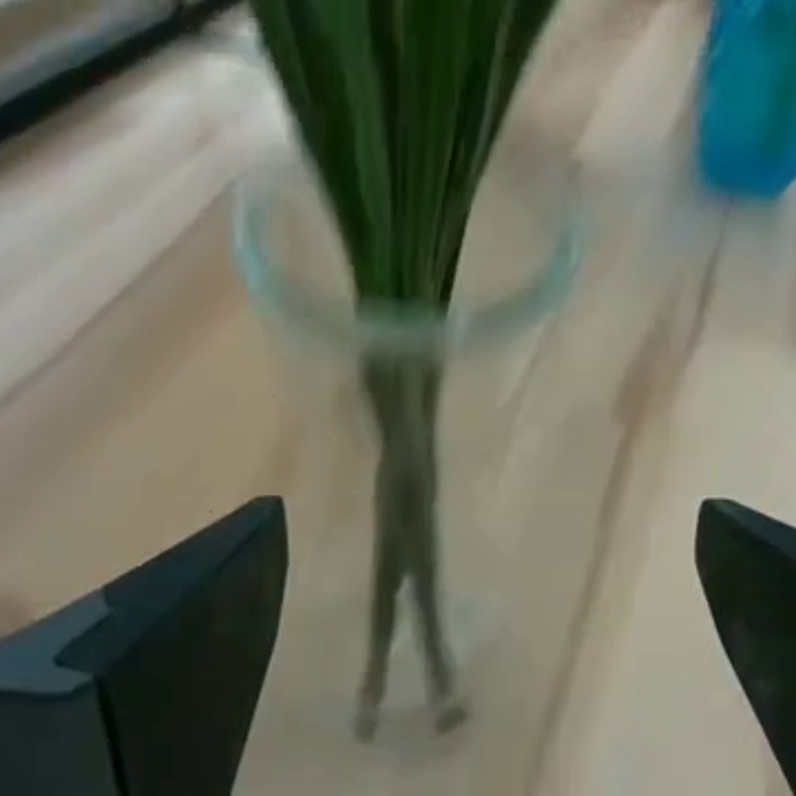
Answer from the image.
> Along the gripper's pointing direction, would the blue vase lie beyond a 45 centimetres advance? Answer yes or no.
No
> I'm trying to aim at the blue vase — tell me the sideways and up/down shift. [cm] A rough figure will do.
16 centimetres to the right, 10 centimetres up
